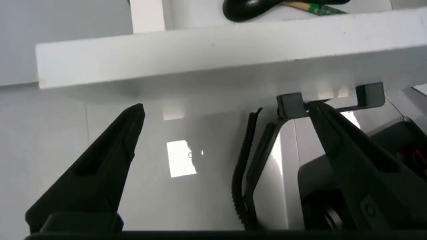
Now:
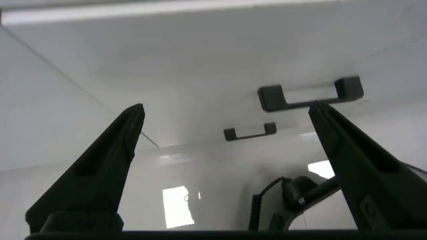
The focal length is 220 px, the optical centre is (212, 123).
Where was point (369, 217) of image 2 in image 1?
on the gripper
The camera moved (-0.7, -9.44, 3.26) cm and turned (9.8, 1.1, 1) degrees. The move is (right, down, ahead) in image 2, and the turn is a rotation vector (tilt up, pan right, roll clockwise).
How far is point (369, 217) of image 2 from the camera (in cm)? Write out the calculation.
Match in image 1: it moves with the camera, so can't triangulate
Depth ≈ 8.2 cm
